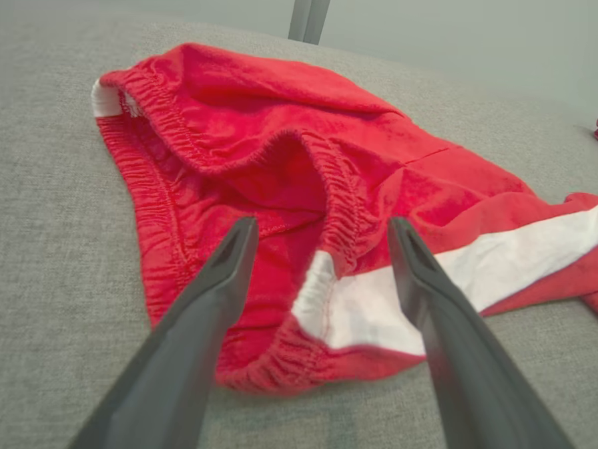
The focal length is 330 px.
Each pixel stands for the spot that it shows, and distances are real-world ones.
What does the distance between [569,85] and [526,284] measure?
918 millimetres

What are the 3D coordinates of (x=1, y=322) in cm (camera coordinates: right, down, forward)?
(-10.2, 3.3, 11.3)

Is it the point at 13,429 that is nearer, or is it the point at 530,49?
the point at 13,429

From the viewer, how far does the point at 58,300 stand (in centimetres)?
12.1

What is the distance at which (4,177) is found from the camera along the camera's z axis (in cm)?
14.4

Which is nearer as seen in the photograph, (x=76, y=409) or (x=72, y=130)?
(x=76, y=409)

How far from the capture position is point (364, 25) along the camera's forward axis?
1.973 feet

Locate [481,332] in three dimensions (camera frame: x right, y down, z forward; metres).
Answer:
(0.038, 0.023, 0.068)

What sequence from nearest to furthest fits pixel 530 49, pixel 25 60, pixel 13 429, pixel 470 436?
1. pixel 470 436
2. pixel 13 429
3. pixel 25 60
4. pixel 530 49

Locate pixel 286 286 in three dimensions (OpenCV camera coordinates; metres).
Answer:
(-0.005, 0.026, 0.141)

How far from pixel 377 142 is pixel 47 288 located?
16.1 cm

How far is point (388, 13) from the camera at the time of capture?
23.23 inches

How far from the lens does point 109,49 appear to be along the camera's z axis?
0.764 feet

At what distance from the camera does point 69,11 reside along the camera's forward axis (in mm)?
258

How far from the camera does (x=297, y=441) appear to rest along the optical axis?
0.115 m

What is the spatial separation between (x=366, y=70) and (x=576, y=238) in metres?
0.241

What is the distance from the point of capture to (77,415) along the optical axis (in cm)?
10.5

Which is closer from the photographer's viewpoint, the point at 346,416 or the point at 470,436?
the point at 470,436

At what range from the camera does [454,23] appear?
616 millimetres

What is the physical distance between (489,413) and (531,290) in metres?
0.140

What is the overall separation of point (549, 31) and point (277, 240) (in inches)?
33.81

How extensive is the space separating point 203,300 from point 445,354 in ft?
0.177

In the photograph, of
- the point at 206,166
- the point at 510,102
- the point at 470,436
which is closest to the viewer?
the point at 470,436
